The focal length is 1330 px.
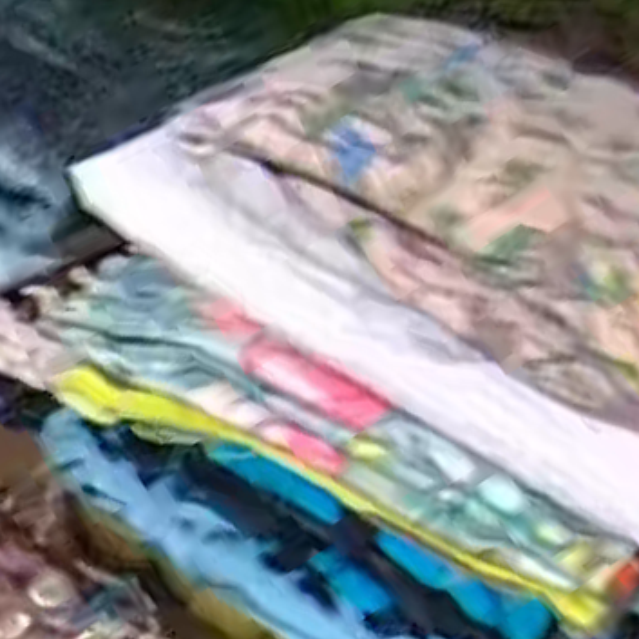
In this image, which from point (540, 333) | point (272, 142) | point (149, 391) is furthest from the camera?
point (149, 391)

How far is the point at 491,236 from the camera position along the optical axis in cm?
34.4

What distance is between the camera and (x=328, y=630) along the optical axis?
40.6cm

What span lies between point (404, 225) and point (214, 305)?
0.07 metres

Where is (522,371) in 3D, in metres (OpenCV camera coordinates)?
(0.054, 0.014, 0.352)

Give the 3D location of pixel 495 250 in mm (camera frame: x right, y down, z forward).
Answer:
(45, -17, 343)

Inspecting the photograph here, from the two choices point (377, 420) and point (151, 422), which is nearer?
point (377, 420)

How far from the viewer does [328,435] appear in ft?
1.27

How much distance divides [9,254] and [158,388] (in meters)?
0.08

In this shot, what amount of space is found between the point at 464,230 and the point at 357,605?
12.2 cm

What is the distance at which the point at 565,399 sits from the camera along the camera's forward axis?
0.35 meters

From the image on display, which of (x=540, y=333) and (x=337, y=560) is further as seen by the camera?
(x=337, y=560)

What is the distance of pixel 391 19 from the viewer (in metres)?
0.41

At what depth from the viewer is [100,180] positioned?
413mm

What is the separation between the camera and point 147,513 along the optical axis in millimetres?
432

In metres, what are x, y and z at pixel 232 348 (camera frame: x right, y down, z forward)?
(-0.026, 0.009, 0.395)

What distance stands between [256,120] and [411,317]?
71 mm

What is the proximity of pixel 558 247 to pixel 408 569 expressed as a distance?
0.10 m

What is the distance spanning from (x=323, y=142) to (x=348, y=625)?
0.14m

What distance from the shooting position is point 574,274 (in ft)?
1.12

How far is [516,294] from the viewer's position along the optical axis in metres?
0.34

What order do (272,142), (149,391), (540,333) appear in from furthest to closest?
(149,391) > (272,142) > (540,333)

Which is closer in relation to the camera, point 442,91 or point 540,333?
point 540,333
